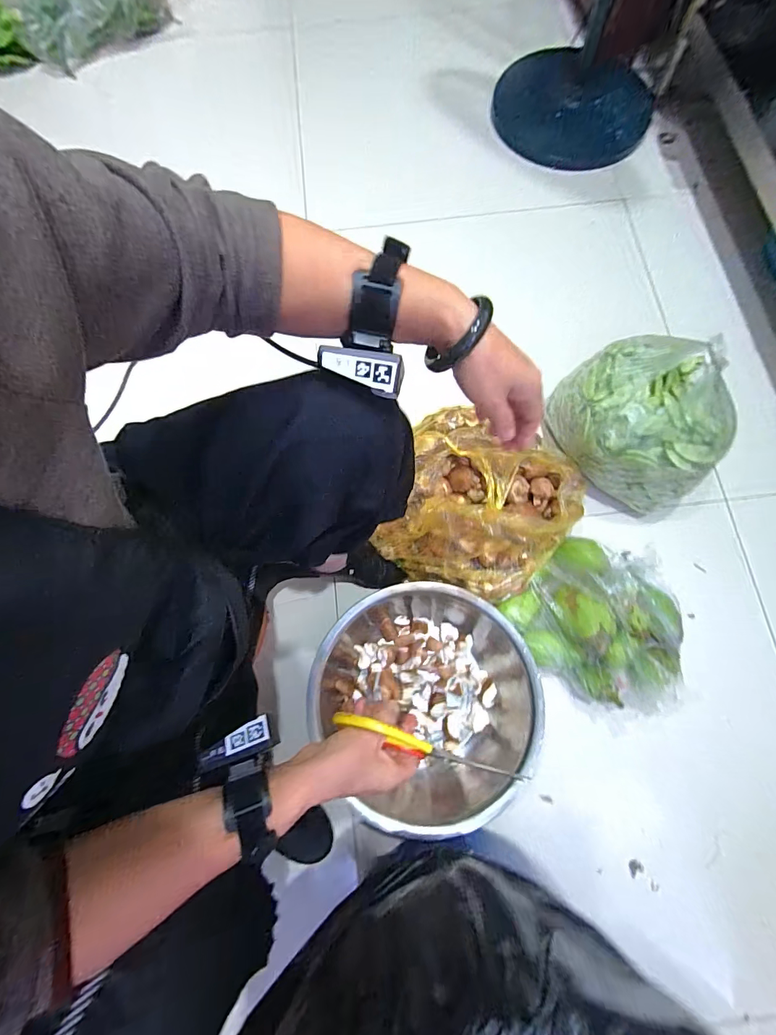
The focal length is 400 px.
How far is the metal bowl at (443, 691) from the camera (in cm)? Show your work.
Endpoints: (428, 581), (428, 839)
Real size ~ 43.3 cm
Size in the image = 839 - 581 = 258 px
Distance from the camera = focal length * real size / size in the image = 400 * 43.3 / 258 = 67.1 cm
